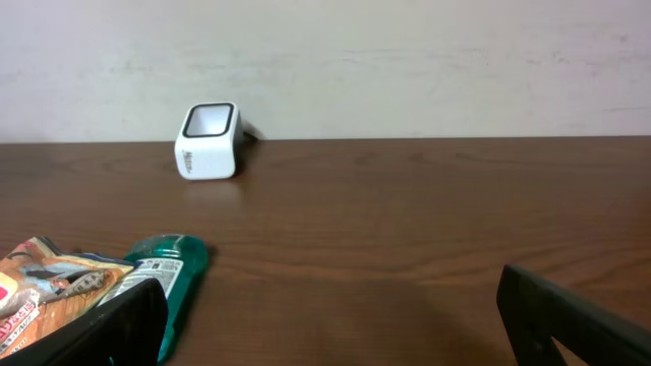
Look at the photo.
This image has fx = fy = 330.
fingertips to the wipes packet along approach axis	13 cm.
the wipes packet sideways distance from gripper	Left by 21 cm.
